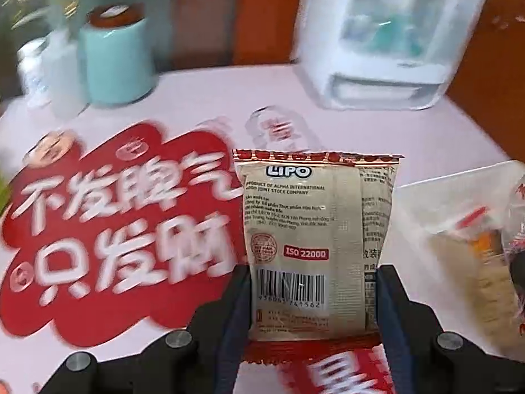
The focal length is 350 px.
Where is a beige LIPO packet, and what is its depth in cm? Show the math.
Position in the image: (316, 214)
Edge pixels: (311, 339), (316, 153)
Span in the image = sqrt((316 - 311)^2 + (339 - 153)^2) = 186 px
True span ≈ 6.8 cm
Distance from the camera = focal length * true span / span in the image = 350 * 6.8 / 186 = 12.8 cm
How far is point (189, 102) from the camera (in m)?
0.493
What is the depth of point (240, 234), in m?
0.354
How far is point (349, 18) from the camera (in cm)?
44.0
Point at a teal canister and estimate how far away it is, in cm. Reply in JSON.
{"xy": [119, 69], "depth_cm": 41.5}
